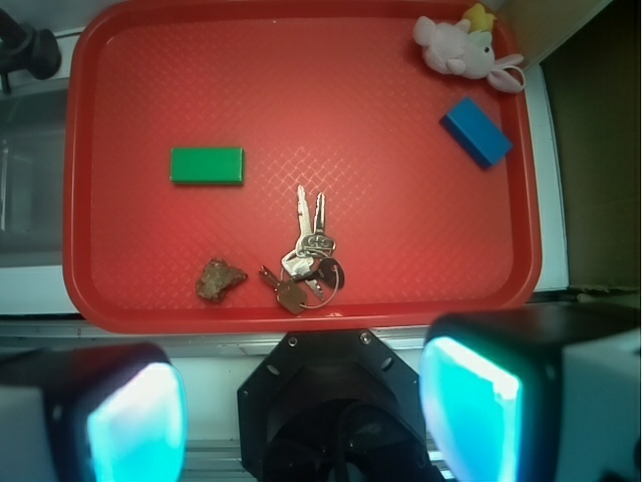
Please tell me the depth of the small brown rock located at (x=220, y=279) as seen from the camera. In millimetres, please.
257 mm

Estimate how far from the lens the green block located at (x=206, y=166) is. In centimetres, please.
27.5 cm

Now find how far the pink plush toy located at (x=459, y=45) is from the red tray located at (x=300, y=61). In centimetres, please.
13.8 cm

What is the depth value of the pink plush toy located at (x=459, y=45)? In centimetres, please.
26.5 cm

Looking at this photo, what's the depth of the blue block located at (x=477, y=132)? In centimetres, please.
28.3 cm

